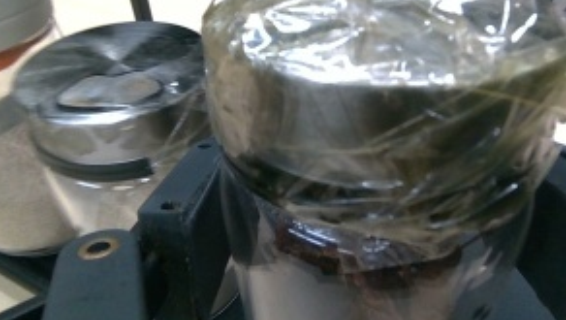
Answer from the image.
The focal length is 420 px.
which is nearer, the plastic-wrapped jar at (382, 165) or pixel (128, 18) plastic-wrapped jar at (382, 165)
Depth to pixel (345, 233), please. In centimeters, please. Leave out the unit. 7
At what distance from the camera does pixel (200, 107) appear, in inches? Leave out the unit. 5
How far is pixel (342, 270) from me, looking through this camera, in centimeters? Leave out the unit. 7
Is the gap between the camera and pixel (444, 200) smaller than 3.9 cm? Nope
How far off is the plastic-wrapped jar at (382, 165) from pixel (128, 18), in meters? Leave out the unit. 0.54
